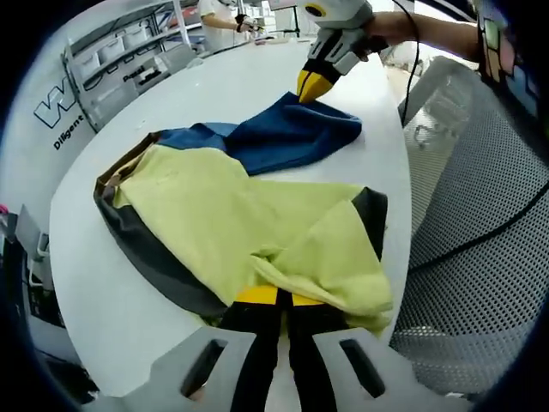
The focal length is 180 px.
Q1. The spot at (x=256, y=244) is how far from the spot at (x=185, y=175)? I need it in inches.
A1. Around 5.0 in.

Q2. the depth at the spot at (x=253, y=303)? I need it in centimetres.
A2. 8.2 cm from the camera.

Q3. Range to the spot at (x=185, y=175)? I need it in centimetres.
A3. Its depth is about 19.4 cm.

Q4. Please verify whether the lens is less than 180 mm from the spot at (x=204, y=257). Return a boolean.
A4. true

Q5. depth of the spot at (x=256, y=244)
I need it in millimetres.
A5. Around 140 mm.

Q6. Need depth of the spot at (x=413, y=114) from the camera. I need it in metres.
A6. About 0.253 m.

